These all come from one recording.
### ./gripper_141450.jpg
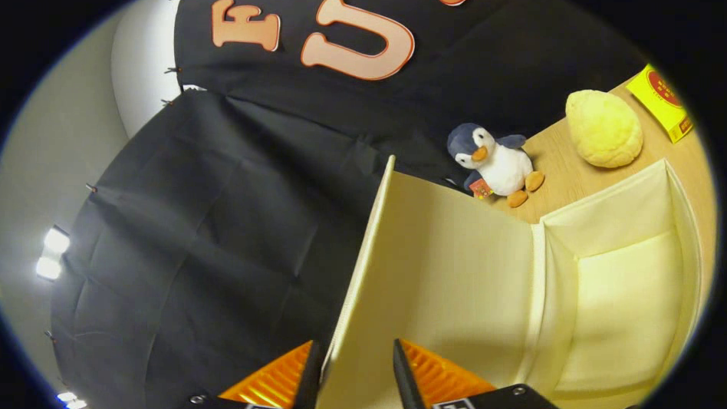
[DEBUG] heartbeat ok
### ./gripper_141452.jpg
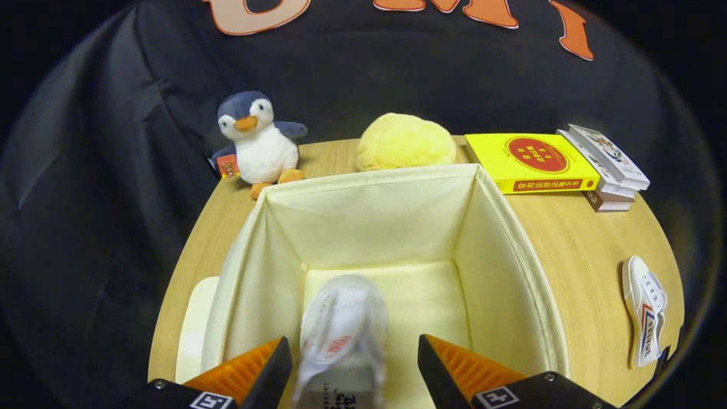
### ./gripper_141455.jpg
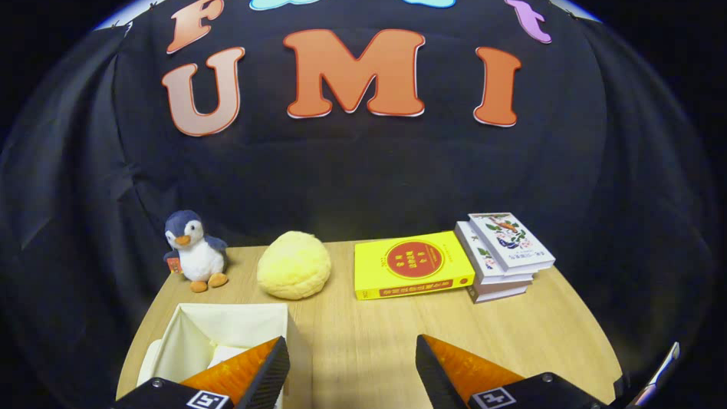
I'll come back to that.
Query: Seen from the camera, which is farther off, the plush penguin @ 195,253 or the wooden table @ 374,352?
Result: The plush penguin
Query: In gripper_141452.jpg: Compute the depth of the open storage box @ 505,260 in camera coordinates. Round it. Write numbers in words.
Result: Sixteen centimetres
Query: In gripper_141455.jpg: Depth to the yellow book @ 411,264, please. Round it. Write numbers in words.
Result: Fifty-three centimetres
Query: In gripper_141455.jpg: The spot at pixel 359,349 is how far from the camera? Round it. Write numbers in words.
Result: Thirty-eight centimetres
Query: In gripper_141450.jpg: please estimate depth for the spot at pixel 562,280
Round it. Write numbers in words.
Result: Twenty-three centimetres
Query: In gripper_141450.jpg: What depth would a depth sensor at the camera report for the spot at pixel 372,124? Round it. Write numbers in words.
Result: Eighty-nine centimetres
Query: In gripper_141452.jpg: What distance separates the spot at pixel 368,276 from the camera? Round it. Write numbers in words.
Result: Thirty centimetres
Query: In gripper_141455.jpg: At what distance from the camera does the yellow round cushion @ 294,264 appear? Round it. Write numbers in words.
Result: Forty-seven centimetres
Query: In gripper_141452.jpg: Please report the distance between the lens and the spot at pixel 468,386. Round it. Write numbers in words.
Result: Seven centimetres
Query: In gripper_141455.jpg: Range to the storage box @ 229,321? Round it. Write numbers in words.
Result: Thirty centimetres
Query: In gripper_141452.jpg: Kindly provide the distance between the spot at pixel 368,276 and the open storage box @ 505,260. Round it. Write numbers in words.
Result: Eighteen centimetres
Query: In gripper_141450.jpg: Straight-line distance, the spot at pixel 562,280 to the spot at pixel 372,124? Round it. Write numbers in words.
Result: Eighty-two centimetres
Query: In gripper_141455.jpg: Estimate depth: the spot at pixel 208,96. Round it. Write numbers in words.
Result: Fifty-seven centimetres
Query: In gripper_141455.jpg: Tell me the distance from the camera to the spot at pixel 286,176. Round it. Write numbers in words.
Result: Seventy centimetres
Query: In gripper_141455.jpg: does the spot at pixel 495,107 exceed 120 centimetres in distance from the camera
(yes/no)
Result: No
